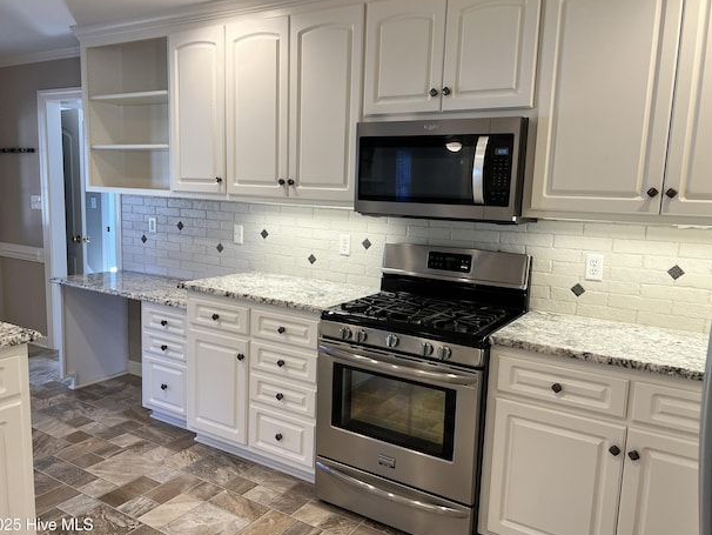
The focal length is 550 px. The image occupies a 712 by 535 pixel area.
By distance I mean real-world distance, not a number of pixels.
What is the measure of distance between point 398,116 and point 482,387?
1.26 meters

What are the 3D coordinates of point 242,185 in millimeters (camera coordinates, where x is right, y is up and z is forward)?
(-633, 458, 3051)

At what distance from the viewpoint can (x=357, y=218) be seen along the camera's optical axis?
304 cm

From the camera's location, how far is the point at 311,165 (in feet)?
9.17

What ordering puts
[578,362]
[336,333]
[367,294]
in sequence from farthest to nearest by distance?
[367,294]
[336,333]
[578,362]

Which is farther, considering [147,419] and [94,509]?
[147,419]

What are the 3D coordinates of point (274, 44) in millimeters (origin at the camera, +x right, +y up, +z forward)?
(-422, 1152, 2828)

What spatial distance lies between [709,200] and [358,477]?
1.77 m

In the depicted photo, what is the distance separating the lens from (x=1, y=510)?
6.29ft

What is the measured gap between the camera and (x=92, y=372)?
398 centimetres

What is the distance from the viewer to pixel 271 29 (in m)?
2.83

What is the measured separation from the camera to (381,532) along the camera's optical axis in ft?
7.89

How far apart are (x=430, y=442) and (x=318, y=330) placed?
68cm

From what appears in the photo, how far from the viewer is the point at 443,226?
9.13 feet

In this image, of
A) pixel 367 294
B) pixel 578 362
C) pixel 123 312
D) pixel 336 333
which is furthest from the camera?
pixel 123 312

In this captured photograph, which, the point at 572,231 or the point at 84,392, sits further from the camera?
the point at 84,392

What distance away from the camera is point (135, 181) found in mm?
3941

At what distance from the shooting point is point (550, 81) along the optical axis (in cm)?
219

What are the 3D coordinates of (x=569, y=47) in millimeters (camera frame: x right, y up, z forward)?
(829, 855, 2147)

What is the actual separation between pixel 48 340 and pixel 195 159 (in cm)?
268

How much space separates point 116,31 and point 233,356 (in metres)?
2.18

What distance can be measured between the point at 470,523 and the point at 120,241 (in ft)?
10.5

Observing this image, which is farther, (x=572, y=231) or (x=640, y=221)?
(x=572, y=231)
